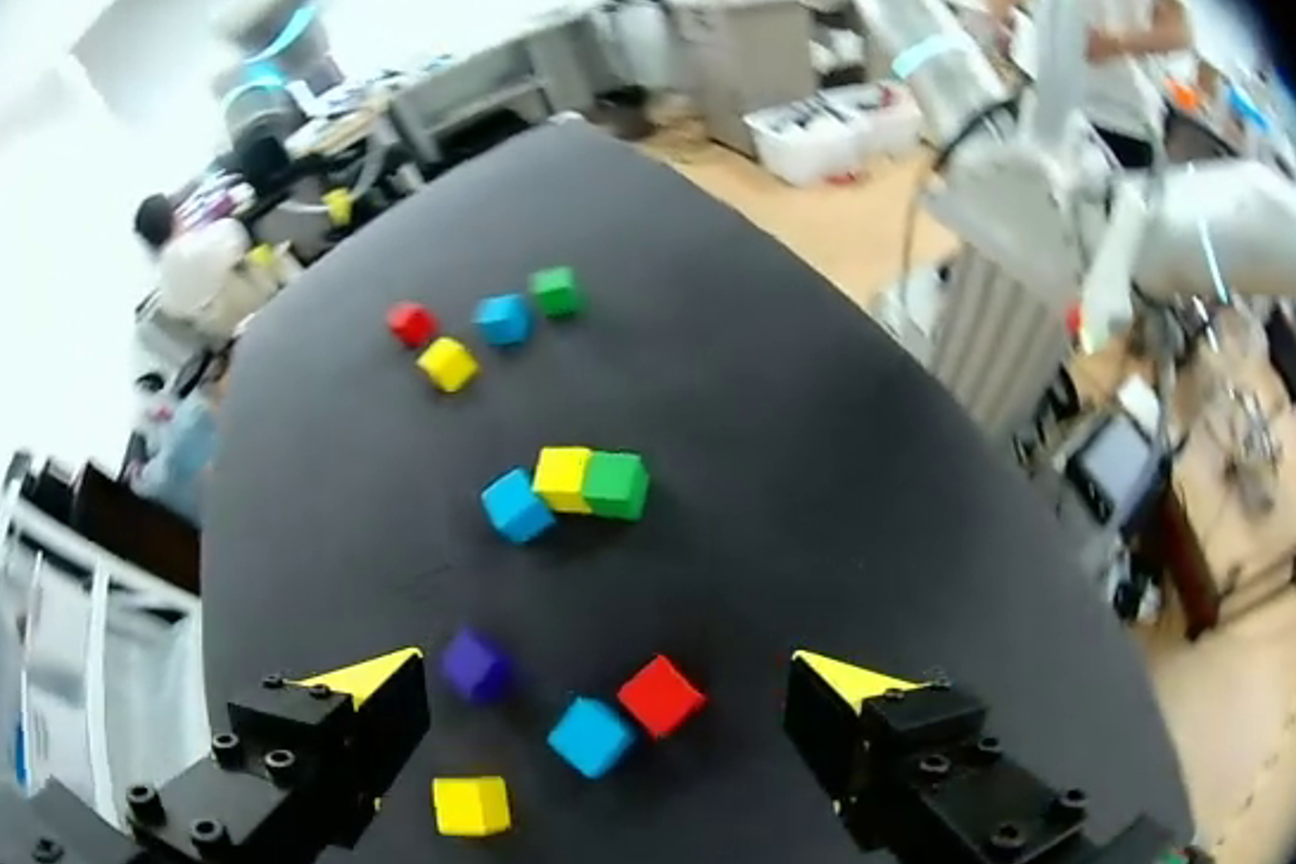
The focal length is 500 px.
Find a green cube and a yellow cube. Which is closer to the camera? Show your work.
Green cube: at (615, 487), depth ~ 28.4 cm
Yellow cube: at (468, 803), depth ~ 21.8 cm
Compare the depths: 21.8 < 28.4
Closer to the camera: yellow cube
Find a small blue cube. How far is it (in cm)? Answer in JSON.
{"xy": [589, 737], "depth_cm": 22.2}
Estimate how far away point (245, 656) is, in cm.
34.6
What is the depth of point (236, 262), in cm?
146.8
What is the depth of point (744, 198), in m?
1.635
